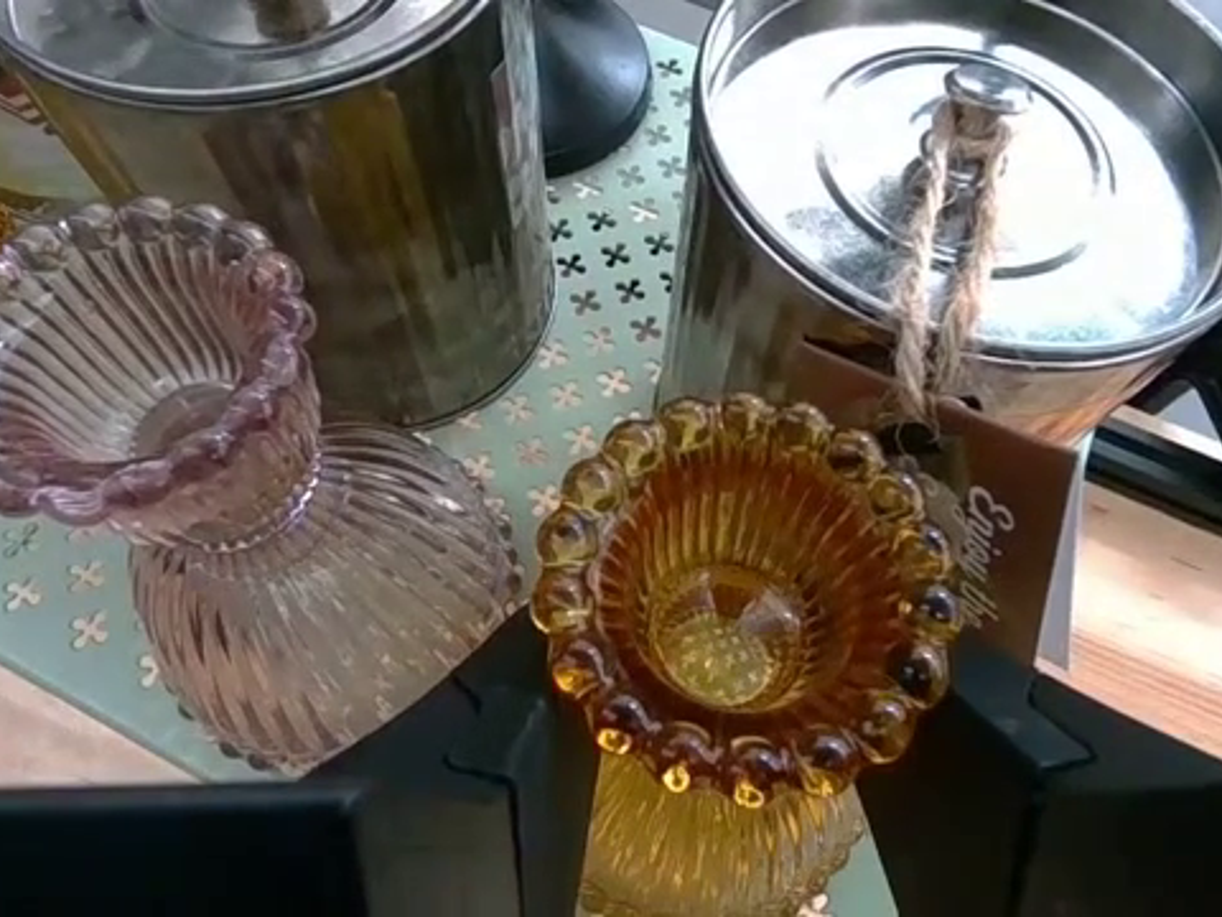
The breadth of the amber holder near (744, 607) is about 39 millimetres.
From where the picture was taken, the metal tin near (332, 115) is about 105 millimetres away.
